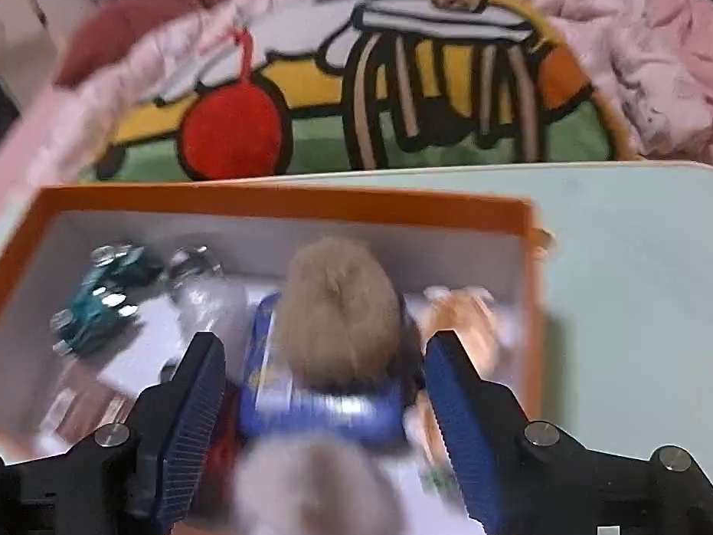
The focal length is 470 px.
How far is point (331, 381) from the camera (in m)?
0.160
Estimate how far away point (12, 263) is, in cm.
20.8
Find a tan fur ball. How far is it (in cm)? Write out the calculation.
Position in the image: (337, 314)
Edges: (337, 238), (337, 386)
Apparent span = 386 - 238 = 148 px
Actual span ≈ 5.6 cm
Depth = focal length · actual span / apparent span = 470 · 5.6 / 148 = 17.8 cm
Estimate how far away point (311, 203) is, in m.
0.186
